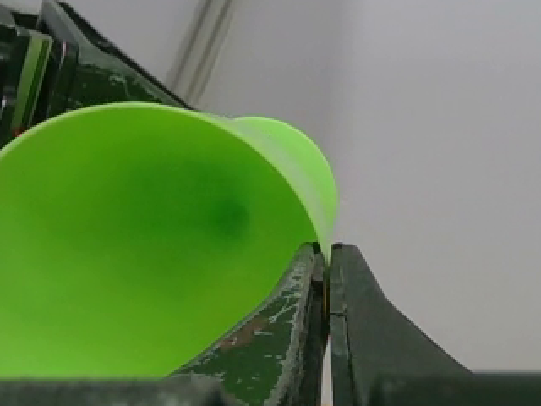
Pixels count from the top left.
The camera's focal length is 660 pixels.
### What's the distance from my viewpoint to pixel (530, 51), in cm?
The z-distance from the camera to pixel (530, 51) is 57.4 cm.

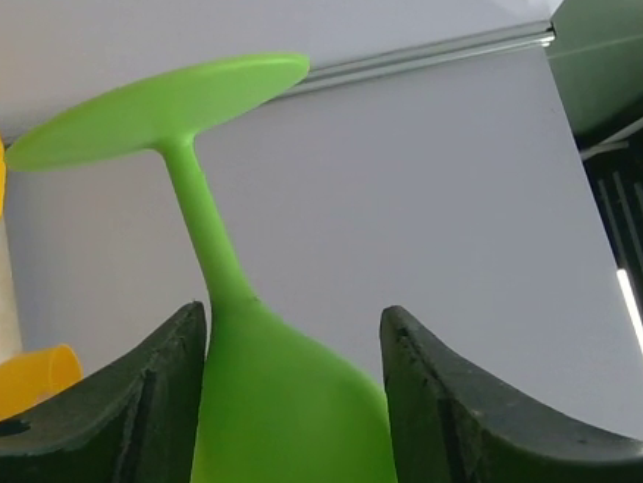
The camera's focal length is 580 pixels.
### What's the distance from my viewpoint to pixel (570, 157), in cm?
The z-distance from the camera to pixel (570, 157) is 98.0 cm.

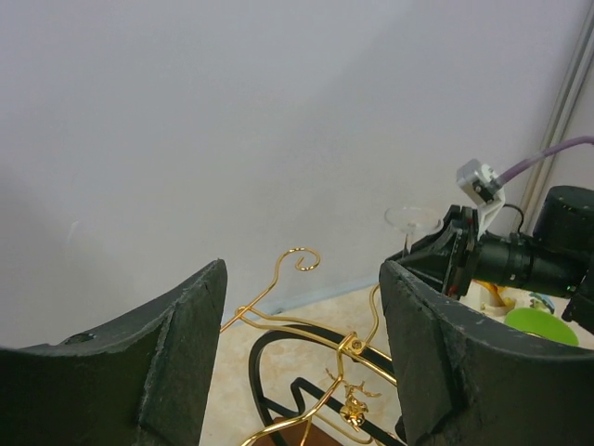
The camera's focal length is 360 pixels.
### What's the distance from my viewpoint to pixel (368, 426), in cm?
The z-distance from the camera to pixel (368, 426) is 32.8 cm.

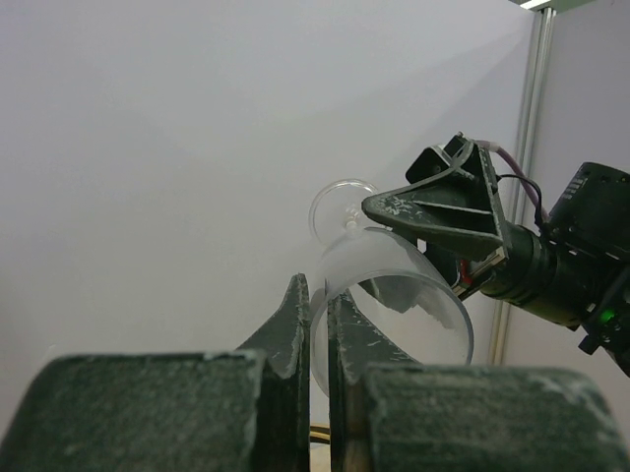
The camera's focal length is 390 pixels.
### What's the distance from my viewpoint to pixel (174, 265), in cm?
The z-distance from the camera to pixel (174, 265) is 59.3 cm.

